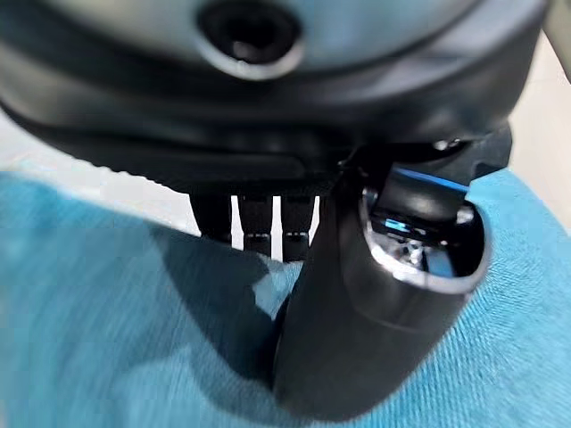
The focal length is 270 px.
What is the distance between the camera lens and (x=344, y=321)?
6.6cm

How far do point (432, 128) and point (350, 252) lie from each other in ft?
0.101

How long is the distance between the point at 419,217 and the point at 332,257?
0.077 ft

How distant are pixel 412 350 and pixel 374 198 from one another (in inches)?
1.47

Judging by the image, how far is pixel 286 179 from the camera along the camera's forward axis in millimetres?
74

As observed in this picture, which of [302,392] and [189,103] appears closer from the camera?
[189,103]

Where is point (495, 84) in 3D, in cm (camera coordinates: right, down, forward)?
(3.7, -2.6, 5.0)

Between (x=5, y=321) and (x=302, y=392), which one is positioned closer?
(x=302, y=392)

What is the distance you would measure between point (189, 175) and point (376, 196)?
1.83 inches

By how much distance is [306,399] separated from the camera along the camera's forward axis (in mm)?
86

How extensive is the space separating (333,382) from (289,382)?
17 millimetres

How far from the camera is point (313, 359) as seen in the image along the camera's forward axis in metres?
0.078

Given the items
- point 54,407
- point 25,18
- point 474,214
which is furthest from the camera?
point 54,407

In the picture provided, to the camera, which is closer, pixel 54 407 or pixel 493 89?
pixel 493 89

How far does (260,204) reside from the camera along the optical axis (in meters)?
0.114

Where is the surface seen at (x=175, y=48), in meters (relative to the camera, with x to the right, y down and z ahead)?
(-0.019, -0.027, 0.042)

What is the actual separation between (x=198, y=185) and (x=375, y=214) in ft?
0.176

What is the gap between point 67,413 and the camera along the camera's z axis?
0.348ft

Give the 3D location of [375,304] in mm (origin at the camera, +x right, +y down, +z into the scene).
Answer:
(17, 18, 60)

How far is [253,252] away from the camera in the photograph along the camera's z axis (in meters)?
0.122

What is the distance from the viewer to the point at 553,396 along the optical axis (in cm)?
10.5

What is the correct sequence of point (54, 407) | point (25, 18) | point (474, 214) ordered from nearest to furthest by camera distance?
point (25, 18) < point (474, 214) < point (54, 407)

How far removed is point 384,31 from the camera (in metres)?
0.042
